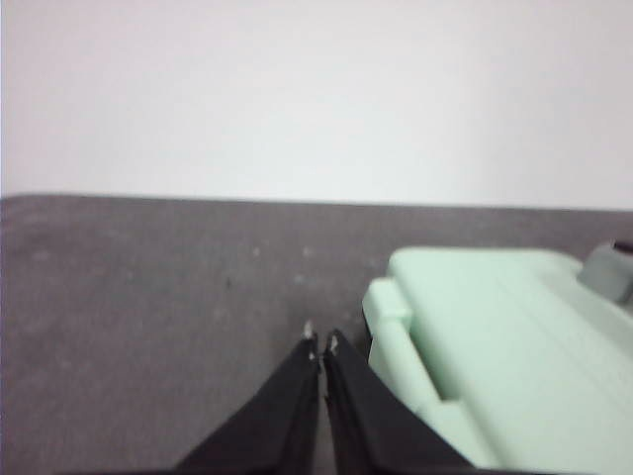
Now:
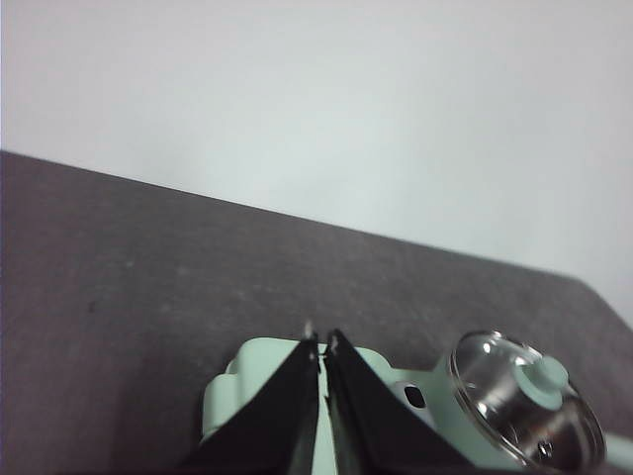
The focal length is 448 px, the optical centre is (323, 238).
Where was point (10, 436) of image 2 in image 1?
[165, 386]
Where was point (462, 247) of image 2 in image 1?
[607, 203]
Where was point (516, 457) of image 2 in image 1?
out of view
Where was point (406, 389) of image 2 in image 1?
[615, 247]
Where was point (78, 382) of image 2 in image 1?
[227, 339]
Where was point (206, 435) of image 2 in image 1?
[377, 333]
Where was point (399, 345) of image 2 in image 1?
hidden
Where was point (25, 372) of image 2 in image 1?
[173, 335]
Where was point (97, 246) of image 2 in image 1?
[222, 244]
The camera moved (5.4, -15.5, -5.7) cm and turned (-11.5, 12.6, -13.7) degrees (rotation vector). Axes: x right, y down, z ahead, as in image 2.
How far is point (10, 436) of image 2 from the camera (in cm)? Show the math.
Match in image 1: (165, 386)
Lens distortion: small
Corrected for the turn = (165, 386) rotated by (11.5, -12.6, 13.7) degrees = (29, 247)
Disparity in y = 247 − 436 = -189 px
Pixels from centre = 247 − 238 = 9 px
Depth = (focal length × move down − pixels from centre × move ahead) ÷ disparity = (448 × (-15.5) − 9 × (-5.7)) ÷ (-189) = (-6944 − (-51.3)) ÷ (-189) = -6892.7 ÷ (-189) = 36.5 cm
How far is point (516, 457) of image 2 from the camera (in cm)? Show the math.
Match in image 1: out of view, so can't triangulate
Depth ≈ 36.4 cm
